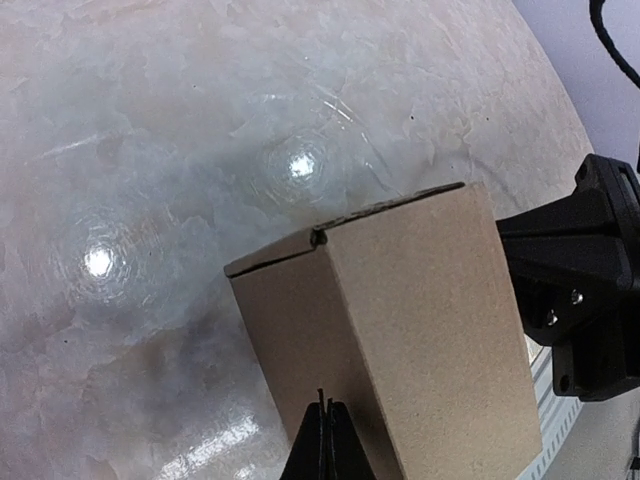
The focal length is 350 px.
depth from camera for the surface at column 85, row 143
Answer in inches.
Close to 5.7 inches.
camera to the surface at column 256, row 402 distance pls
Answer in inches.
Close to 6.4 inches.
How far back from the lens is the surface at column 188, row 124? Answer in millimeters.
About 173 millimeters.
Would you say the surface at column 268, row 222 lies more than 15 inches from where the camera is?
No
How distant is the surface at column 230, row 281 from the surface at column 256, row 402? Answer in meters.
Approximately 0.062 meters.
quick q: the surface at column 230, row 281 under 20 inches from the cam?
Yes
